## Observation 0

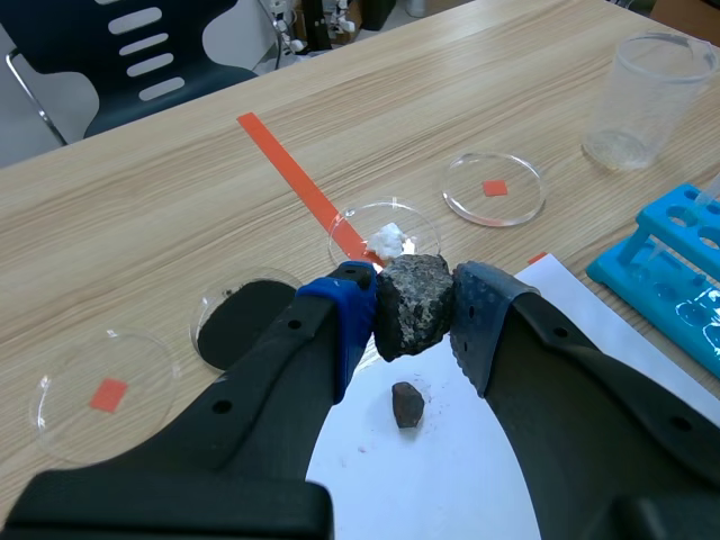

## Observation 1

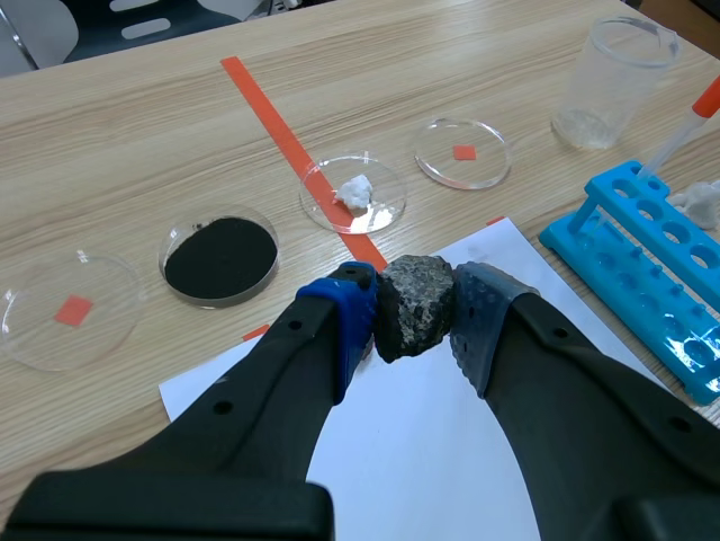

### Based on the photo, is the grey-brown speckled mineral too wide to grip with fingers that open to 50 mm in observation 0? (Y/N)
N

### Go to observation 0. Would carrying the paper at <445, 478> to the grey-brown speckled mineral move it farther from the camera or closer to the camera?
Closer

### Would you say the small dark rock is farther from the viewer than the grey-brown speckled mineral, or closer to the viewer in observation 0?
Farther

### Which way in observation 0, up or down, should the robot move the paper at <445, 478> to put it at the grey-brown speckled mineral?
Up

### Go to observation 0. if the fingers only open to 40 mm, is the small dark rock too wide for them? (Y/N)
N

